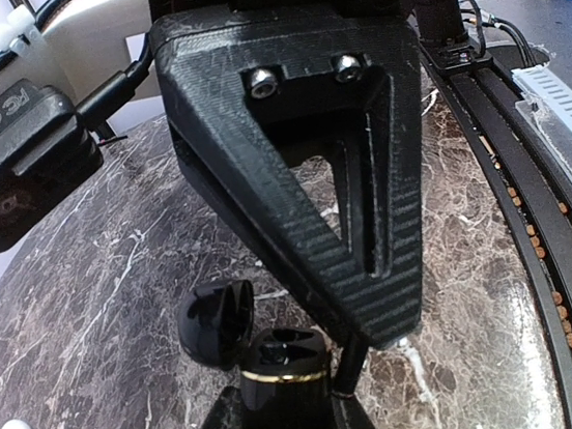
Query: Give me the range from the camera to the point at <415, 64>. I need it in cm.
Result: Somewhere near 8.0 centimetres.
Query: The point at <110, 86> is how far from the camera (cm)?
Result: Around 8.8 centimetres.
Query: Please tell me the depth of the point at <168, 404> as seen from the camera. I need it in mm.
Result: Maybe 199 millimetres.
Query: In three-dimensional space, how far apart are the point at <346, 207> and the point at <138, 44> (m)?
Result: Looks like 0.076 metres.
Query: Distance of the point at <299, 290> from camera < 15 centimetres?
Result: yes
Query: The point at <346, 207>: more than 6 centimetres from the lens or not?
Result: yes
